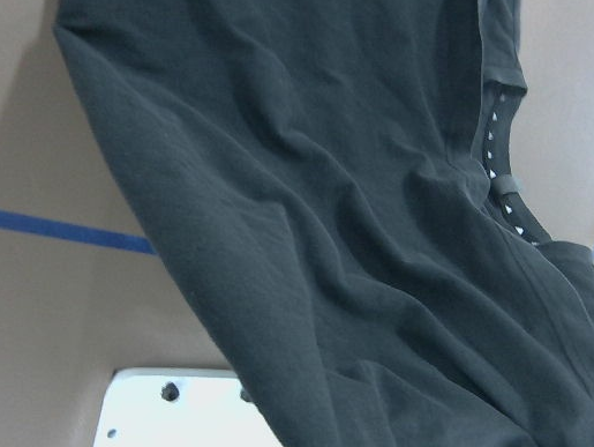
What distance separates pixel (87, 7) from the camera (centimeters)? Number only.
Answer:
29.2
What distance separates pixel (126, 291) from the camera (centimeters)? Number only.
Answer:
34.0
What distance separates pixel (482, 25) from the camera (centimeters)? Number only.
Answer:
43.6
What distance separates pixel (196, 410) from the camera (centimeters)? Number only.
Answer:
36.9
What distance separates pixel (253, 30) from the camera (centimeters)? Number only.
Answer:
33.3
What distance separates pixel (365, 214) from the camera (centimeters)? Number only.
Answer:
33.9
